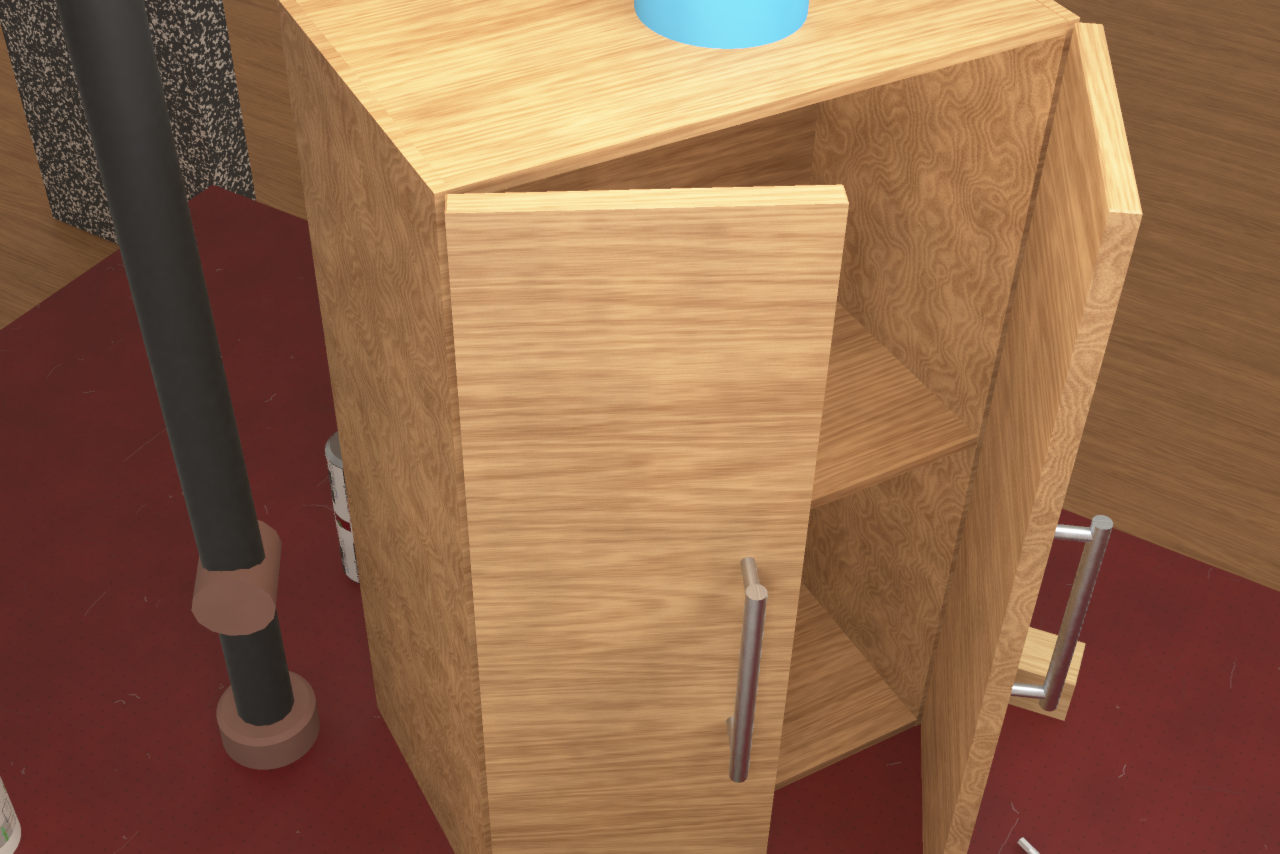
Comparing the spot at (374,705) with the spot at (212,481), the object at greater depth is the spot at (374,705).
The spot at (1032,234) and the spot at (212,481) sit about 19.8 in from each other.
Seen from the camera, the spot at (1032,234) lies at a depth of 34.2 in.
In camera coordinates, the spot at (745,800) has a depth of 37.6 in.
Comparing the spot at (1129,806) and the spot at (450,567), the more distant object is the spot at (1129,806).
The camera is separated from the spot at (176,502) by 52.6 in.
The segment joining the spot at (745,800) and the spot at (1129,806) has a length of 13.2 in.
